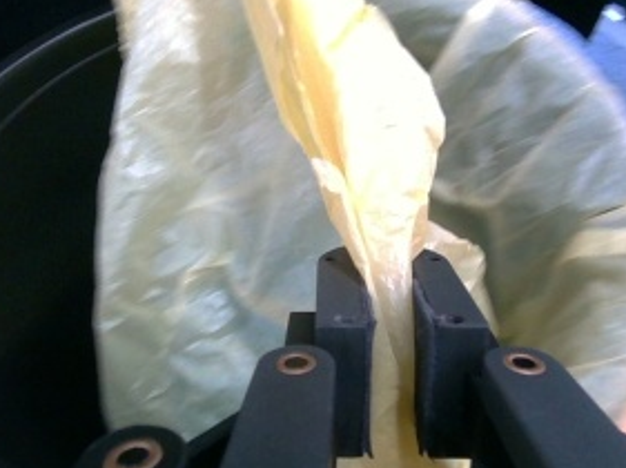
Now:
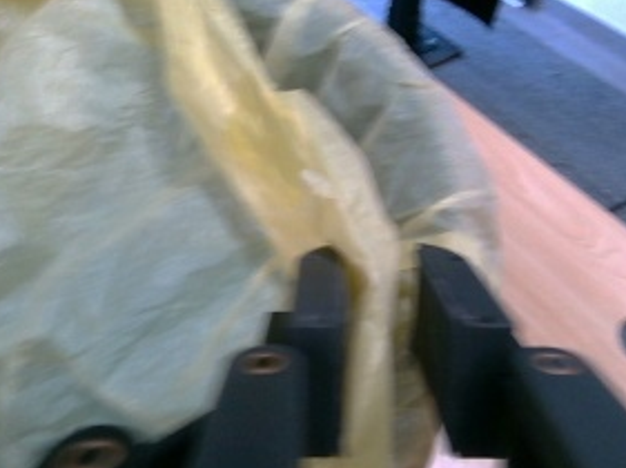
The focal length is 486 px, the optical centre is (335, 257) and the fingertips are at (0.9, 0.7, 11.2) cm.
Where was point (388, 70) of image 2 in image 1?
[567, 70]
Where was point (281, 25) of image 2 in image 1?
[464, 22]
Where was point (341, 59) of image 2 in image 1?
[524, 60]
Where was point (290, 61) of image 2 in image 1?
[470, 57]
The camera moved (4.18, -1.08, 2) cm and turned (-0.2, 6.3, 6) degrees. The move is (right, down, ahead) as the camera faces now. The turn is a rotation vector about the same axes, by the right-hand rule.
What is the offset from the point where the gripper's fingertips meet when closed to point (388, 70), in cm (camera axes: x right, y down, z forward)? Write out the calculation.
In image 1: (567, 70)
Lens distortion: small
Corrected for the turn = (567, 70) rotated by (0.2, -6.3, -6) degrees = (485, 56)
Parallax in x = 485 - 388 = 97 px
Pixels from centre = 485 - 335 = 150 px
Depth = (focal length × move right - pixels from centre × move ahead) / parallax = (486 × 4.18 - 150 × 2) / 97 = (2031.48 - 300) / 97 = 1731.48 / 97 = 17.9 cm
Right of the camera = (x - centre x) × depth / focal length = (388 - 335) × 17.9 / 486 = 2.0 cm
Down from the camera = (y - centre y) × depth / focal length = (70 - 257) × 17.9 / 486 = -6.9 cm
Offset = (right, down, depth) - fingertips = (2.0, -6.9, 17.9) - (0.9, 0.7, 11.2) = (1.1, -7.6, 6.7) cm
If I closed now, would that point be between the fingertips? no
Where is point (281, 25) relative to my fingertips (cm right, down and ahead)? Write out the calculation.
In image 1: (464, 22)
Lens distortion: small
Corrected for the turn = (464, 22) rotated by (0.2, -6.3, -6) degrees = (384, 15)
Parallax in x = 384 - 281 = 103 px
Pixels from centre = 384 - 335 = 49 px
Depth = (focal length × move right - pixels from centre × move ahead) / parallax = (486 × 4.18 - 49 × 2) / 103 = (2031.48 - 98) / 103 = 1933.48 / 103 = 18.8 cm
Right of the camera = (x - centre x) × depth / focal length = (281 - 335) × 18.8 / 486 = -2.1 cm
Down from the camera = (y - centre y) × depth / focal length = (25 - 257) × 18.8 / 486 = -9.0 cm
Offset = (right, down, depth) - fingertips = (-2.1, -9.0, 18.8) - (0.9, 0.7, 11.2) = (-3.0, -9.7, 7.6) cm
If I closed now, would that point be between the fingertips? no
